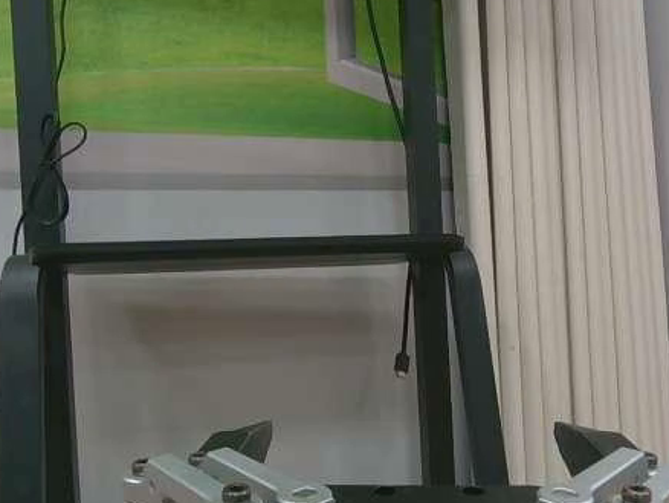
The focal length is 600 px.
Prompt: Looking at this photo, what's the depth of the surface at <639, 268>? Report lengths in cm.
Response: 98.1 cm

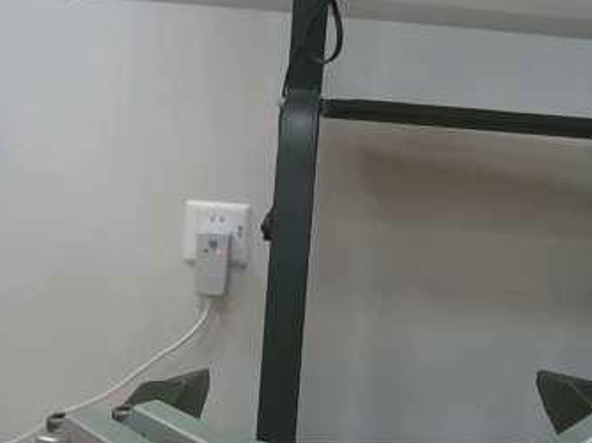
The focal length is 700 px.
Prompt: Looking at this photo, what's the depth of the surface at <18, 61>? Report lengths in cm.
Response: 91.8 cm

